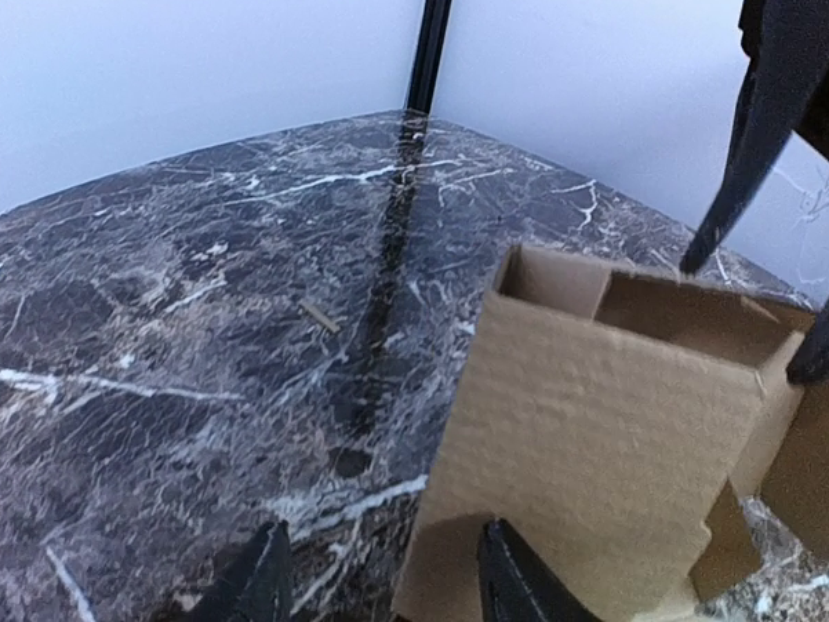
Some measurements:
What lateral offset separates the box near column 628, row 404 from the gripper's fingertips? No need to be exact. 4 cm to the right
